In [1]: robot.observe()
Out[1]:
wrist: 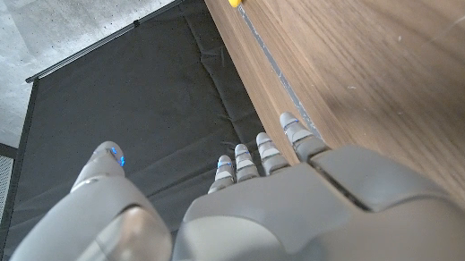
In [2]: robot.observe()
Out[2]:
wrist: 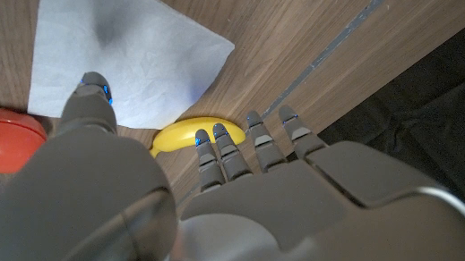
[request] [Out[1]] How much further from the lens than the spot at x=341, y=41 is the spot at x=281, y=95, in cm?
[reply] It's 17.1 centimeters farther away.
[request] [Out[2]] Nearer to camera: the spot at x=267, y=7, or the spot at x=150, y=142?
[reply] The spot at x=267, y=7, by the look of it.
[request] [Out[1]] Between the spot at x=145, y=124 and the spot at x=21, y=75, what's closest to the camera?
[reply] Should be the spot at x=145, y=124.
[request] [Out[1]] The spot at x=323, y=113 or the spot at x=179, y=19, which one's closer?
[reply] It looks like the spot at x=323, y=113 is nearer.
